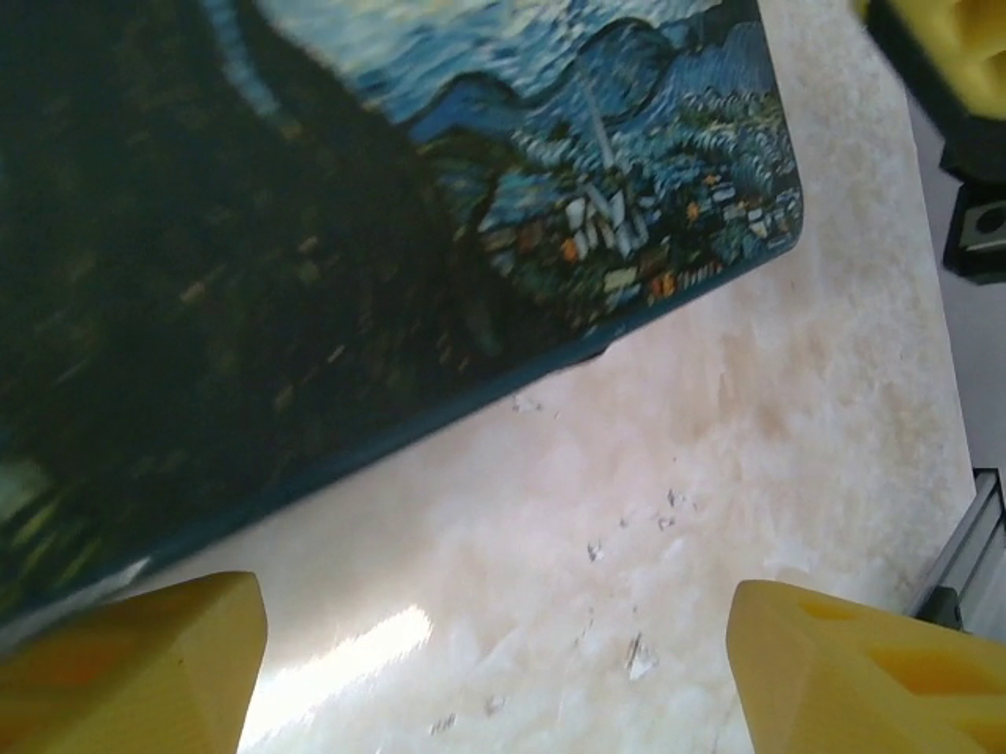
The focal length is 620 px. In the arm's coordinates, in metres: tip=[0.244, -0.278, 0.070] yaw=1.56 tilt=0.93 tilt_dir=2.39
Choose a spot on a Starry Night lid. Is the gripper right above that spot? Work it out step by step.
Starry Night lid: at (305, 228)
Going straight down, the gripper lands at: (320, 570)
Gap right in the picture ≈ -0.043 m
Gap up in the picture ≈ 0.043 m
Picture right, in the arm's axes = (cos(yaw), sin(yaw)) = (cos(1.56), sin(1.56)) = (0.011, 1.000)
Picture up, in the arm's axes = (-sin(yaw), cos(yaw)) = (-1.000, 0.011)
Move = gap right * picture right + gap up * picture up = -0.043 * (0.011, 1.000) + 0.043 * (-1.000, 0.011) = (-0.043, -0.043) m
Target = tip + move = (0.244, -0.278) + (-0.043, -0.043) = (0.201, -0.321) m
Length of the move = sqrt((-0.043)^2 + (-0.043)^2) = 0.061 m
Lined up (within 0.02 m)? 0.061 >= 0.02, so no
